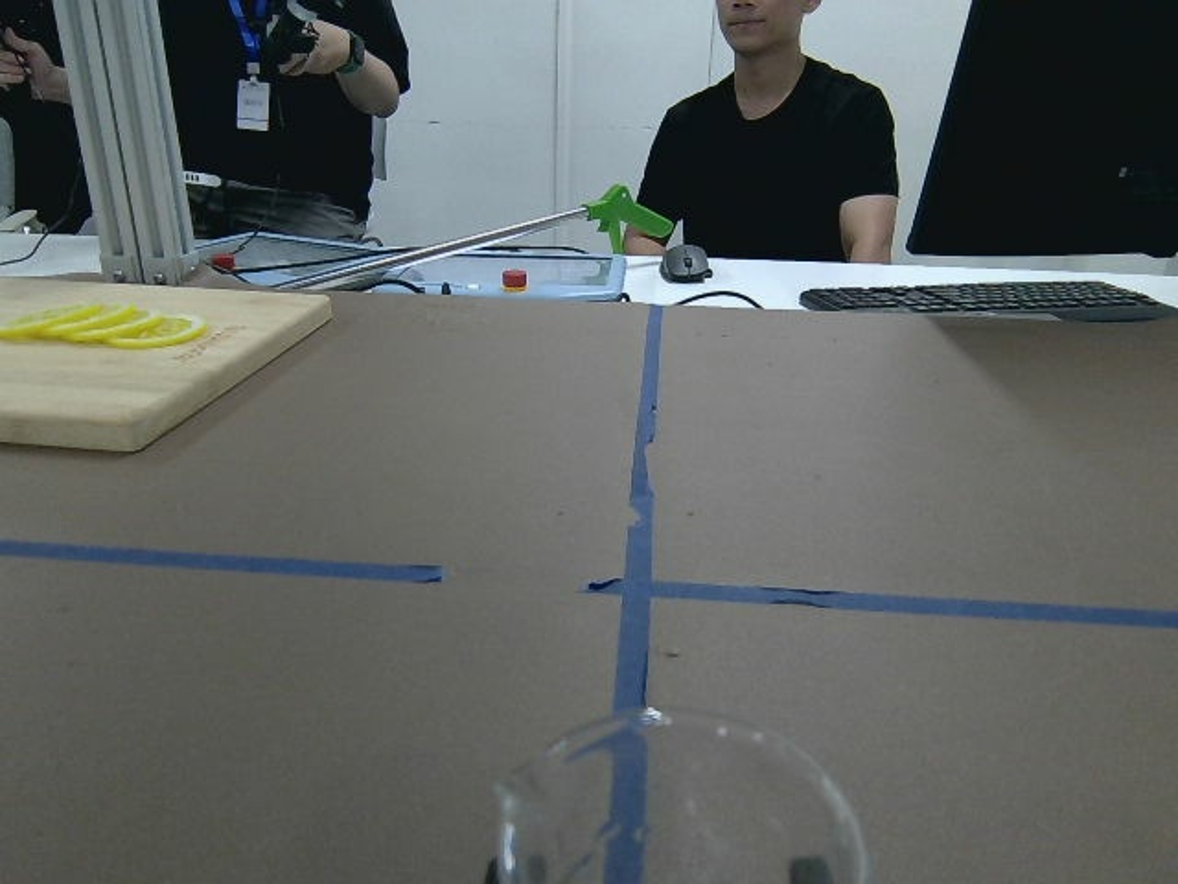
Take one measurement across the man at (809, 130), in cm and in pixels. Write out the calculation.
True span ≈ 43.9 cm
Edges: (662, 125), (892, 133)
Apparent span = √((892 − 662)² + (133 − 125)²) = 230 px
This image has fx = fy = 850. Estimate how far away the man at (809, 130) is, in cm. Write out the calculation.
Depth = focal length × true span / apparent span = 850 × 43.9 / 230 = 162.2 cm
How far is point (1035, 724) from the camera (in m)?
0.251
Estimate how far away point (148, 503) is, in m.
0.360
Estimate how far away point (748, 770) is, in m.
0.219
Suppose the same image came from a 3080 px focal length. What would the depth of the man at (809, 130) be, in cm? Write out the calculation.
Depth = focal length × true span / apparent span = 3080 × 43.9 / 230 = 587.9 cm
